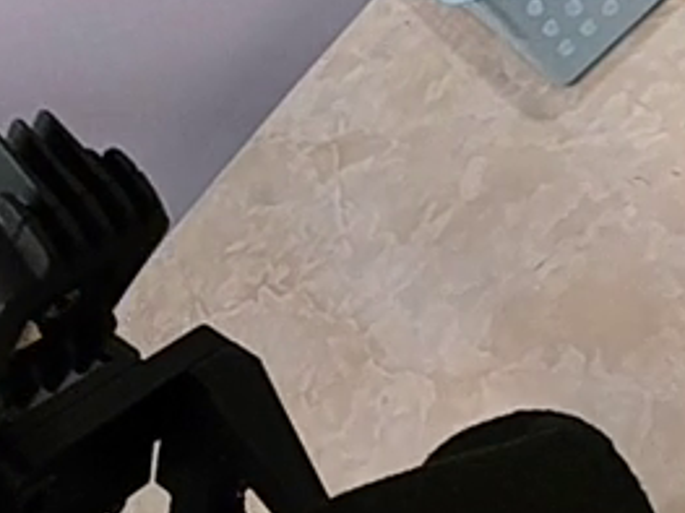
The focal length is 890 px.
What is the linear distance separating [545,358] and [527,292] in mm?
34

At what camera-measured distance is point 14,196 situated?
0.383 ft

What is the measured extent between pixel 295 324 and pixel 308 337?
0.02 meters

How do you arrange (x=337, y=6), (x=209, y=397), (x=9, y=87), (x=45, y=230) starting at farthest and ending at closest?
(x=337, y=6)
(x=9, y=87)
(x=209, y=397)
(x=45, y=230)

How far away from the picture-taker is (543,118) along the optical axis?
16.89 inches

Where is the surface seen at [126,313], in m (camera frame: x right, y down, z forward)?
(-0.149, 0.039, 0.601)

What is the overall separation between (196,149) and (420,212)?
0.800ft

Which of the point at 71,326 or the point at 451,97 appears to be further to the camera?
the point at 451,97

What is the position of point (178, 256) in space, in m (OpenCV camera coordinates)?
(-0.110, 0.000, 0.590)

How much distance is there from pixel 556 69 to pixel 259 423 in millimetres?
273

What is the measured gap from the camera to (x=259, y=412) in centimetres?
20.6

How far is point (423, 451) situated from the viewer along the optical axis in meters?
0.38

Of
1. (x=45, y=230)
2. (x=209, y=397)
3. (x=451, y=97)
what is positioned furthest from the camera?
(x=451, y=97)

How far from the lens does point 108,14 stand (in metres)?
0.56

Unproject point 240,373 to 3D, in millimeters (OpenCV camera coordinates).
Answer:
(-24, 28, 209)

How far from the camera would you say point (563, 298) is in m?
0.37

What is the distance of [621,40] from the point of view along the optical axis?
415 mm

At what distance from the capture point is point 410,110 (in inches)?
19.79

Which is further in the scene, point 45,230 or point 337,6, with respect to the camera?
point 337,6

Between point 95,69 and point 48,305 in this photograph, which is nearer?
point 48,305

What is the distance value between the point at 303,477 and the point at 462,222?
0.25 metres

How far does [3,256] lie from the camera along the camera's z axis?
0.370 ft

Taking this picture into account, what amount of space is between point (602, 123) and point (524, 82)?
62mm
